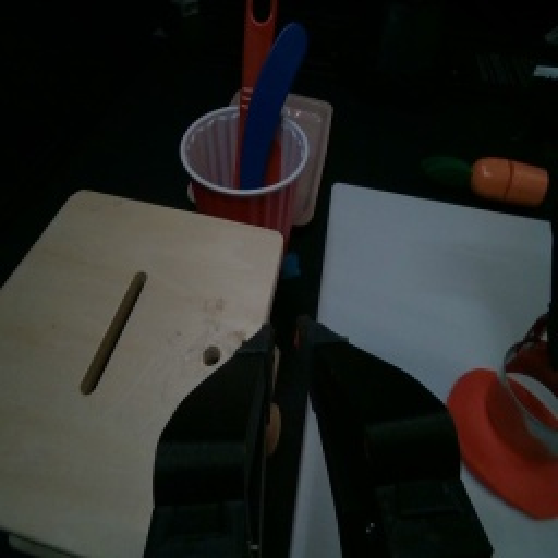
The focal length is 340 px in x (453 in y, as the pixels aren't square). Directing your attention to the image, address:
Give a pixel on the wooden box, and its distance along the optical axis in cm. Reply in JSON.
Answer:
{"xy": [129, 349], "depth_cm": 16.2}

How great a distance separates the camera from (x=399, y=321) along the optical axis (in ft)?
0.998

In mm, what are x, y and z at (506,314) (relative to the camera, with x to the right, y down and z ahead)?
(209, 24, 309)

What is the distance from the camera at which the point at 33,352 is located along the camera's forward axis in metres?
0.159

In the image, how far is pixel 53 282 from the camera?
0.591 ft

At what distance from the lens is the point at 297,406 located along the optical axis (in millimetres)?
262

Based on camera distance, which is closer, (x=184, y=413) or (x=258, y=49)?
(x=184, y=413)

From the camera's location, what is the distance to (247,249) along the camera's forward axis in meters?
0.198

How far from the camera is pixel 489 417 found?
0.242m

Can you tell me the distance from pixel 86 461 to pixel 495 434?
25.1 centimetres

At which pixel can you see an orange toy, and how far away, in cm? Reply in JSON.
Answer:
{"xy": [508, 179], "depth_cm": 36.9}

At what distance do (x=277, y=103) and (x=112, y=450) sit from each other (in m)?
0.213

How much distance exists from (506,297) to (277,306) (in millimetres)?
216

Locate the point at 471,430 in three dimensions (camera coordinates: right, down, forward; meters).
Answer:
(0.139, 0.081, 0.243)

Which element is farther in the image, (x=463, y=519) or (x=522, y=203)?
(x=522, y=203)

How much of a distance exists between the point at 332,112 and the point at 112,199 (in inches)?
13.64

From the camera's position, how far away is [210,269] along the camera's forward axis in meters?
0.189

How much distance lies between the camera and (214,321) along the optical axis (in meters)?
0.172

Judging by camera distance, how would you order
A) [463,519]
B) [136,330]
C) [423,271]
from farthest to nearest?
[423,271]
[136,330]
[463,519]
